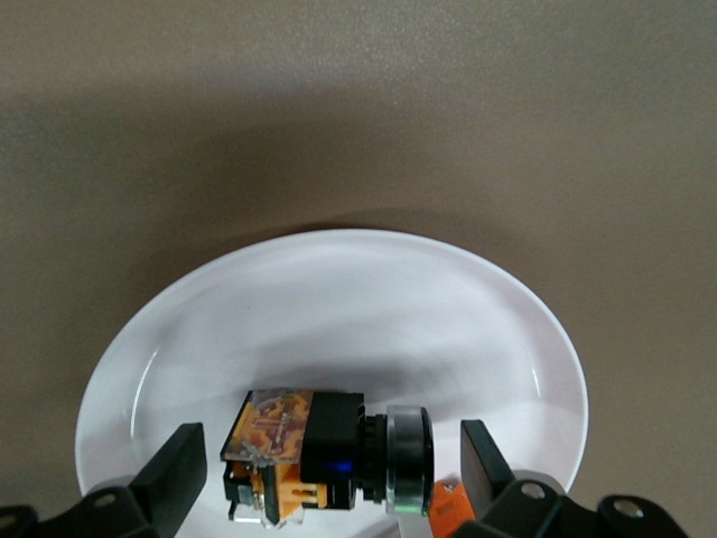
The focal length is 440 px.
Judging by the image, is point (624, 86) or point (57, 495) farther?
point (57, 495)

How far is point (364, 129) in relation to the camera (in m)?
0.14

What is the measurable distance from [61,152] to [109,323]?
58 mm

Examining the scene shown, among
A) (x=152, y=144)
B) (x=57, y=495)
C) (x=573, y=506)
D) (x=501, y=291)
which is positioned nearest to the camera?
(x=573, y=506)

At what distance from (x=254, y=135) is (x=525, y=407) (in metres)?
0.15

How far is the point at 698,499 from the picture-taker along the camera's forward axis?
22.0 centimetres

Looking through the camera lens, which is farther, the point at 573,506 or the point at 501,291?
the point at 501,291

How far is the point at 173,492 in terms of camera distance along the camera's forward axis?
12.5 cm

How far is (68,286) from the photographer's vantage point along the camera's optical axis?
14.5cm

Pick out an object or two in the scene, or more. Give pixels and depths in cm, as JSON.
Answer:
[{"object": "switch", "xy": [320, 451], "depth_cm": 13.8}]

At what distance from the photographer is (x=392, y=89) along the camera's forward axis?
13.4 cm

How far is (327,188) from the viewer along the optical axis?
0.471 ft

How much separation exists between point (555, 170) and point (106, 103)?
0.14 meters

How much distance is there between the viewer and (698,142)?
0.15m

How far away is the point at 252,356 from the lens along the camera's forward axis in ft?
0.52

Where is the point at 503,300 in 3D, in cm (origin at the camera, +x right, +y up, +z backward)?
(5.1, -1.1, -15.6)

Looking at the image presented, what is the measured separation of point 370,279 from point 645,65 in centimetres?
11.4

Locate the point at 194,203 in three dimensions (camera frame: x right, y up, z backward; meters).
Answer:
(-0.054, 0.022, -0.140)
